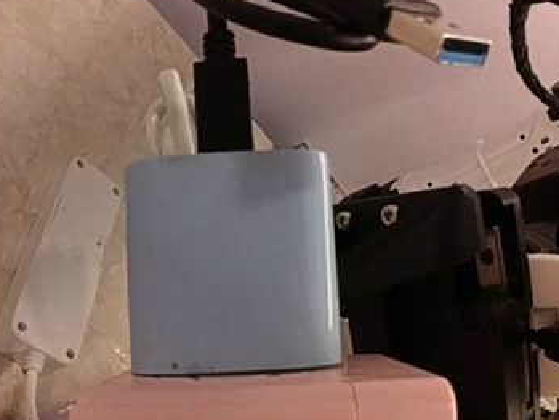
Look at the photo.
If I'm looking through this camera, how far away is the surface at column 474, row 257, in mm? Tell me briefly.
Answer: Estimated at 172mm.
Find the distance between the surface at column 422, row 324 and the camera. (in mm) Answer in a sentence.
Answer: It's about 184mm away.
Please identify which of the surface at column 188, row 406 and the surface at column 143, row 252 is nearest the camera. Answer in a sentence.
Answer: Pretty sure it's the surface at column 188, row 406.
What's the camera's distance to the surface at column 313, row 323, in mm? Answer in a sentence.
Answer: Its depth is about 95mm.
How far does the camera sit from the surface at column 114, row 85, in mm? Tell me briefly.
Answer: Depth: 533mm.
